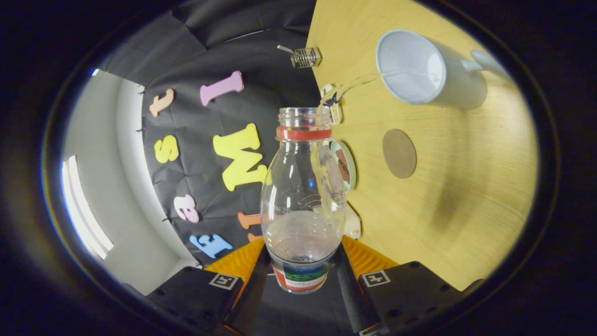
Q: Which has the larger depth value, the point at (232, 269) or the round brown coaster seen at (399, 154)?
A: round brown coaster seen at (399, 154)
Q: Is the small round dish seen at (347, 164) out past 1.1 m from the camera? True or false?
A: False.
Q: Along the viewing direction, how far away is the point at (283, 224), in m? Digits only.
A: 0.092
